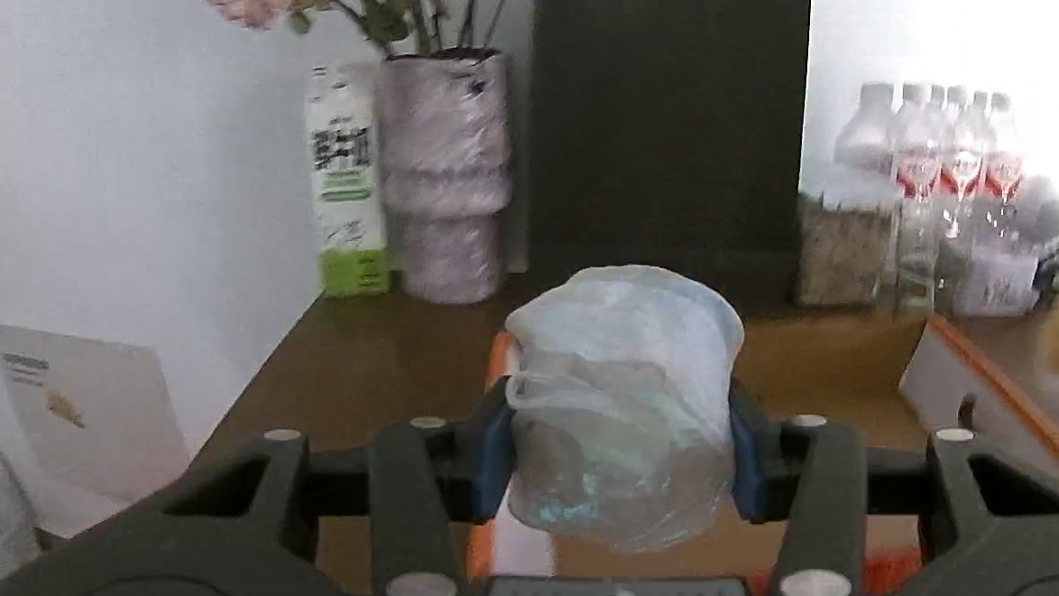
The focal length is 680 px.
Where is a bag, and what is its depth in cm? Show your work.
Position in the image: (668, 85)
Opposite edges: (533, 76), (805, 91)
Size in the image = sqrt((805 - 533)**2 + (91 - 76)**2) = 272 px
Physical size ~ 24.5 cm
Distance = focal length * physical size / size in the image = 680 * 24.5 / 272 = 61.2 cm
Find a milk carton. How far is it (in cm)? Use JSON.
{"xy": [343, 97], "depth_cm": 60.3}
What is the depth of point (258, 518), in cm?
6.8
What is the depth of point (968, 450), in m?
0.09
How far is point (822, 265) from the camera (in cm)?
65.1
